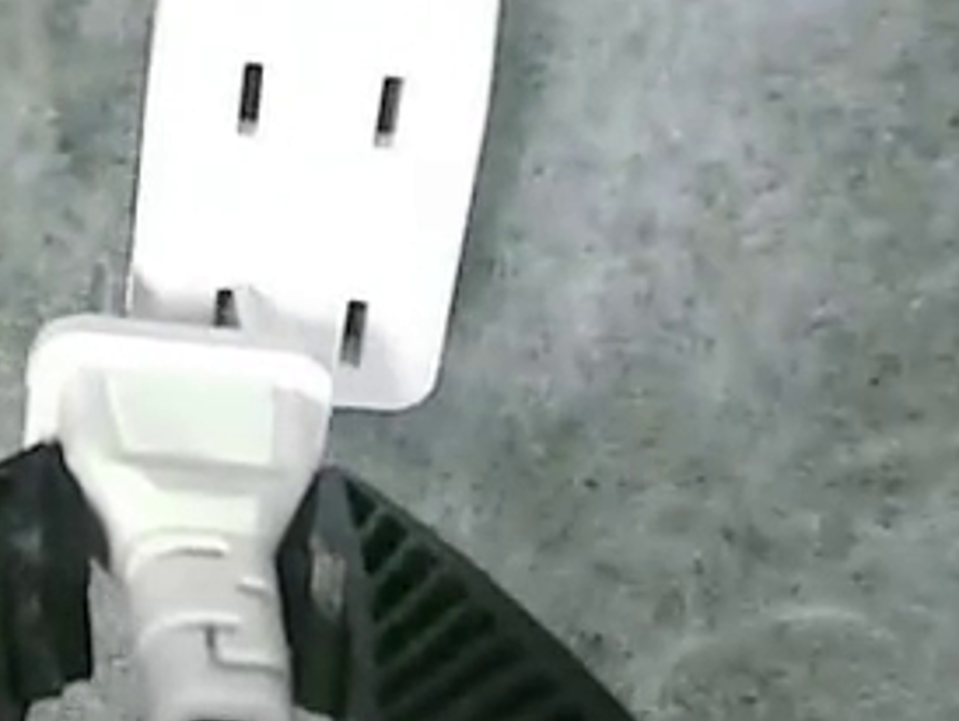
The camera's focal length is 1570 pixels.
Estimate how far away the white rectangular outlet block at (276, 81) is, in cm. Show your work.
Real size ≈ 3.1 cm
Endpoints: (147, 66), (488, 106)
Size in the image = √((488 - 147)² + (106 - 66)²) = 343 px
Depth = focal length · real size / size in the image = 1570 · 3.1 / 343 = 14.2 cm
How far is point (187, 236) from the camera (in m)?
0.141
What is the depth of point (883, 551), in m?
0.177
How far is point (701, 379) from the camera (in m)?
0.167
